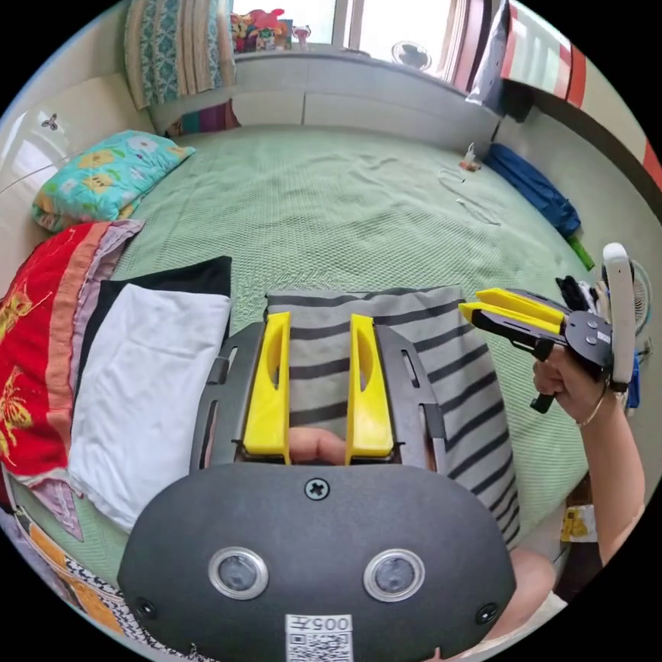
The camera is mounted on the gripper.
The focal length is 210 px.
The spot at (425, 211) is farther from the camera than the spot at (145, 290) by 10.4 inches.
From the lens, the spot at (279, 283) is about 13.9 inches away.
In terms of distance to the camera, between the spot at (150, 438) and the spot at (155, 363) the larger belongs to the spot at (155, 363).
